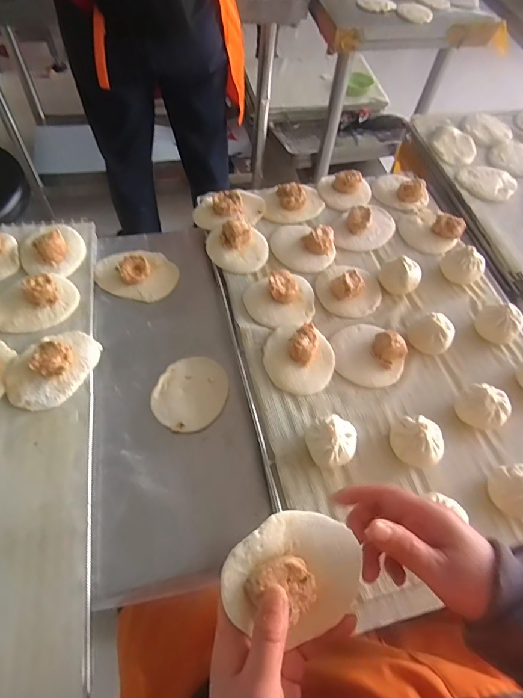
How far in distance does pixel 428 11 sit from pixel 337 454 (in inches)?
50.97

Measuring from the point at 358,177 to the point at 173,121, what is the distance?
2.344 ft

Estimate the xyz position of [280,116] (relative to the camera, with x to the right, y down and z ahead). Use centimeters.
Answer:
(8.2, -101.2, 182.6)

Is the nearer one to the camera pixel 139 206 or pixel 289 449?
pixel 289 449

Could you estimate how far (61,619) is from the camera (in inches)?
15.60

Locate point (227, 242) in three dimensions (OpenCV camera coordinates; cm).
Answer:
(-4.9, -15.5, 60.9)

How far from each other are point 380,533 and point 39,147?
6.710 feet

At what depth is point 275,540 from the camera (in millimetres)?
310

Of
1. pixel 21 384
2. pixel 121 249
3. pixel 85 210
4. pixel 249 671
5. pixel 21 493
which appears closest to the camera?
pixel 249 671

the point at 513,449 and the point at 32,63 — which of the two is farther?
the point at 32,63

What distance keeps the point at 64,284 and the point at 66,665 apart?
427 millimetres

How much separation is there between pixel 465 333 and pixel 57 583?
56.5cm

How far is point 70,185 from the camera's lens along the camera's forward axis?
75.20 inches

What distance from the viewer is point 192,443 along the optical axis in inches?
19.91

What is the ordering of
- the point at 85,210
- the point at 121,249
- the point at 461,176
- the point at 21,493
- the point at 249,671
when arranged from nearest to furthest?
1. the point at 249,671
2. the point at 21,493
3. the point at 121,249
4. the point at 461,176
5. the point at 85,210

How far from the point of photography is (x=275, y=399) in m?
0.500

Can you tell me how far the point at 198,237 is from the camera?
671mm

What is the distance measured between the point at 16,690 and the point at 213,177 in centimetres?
121.4

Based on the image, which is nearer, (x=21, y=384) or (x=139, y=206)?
(x=21, y=384)

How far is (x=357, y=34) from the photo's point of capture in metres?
1.104

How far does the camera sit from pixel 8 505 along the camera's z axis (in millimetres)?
441

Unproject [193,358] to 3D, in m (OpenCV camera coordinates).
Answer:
(-0.090, 0.012, 0.555)

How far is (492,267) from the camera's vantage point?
2.255ft
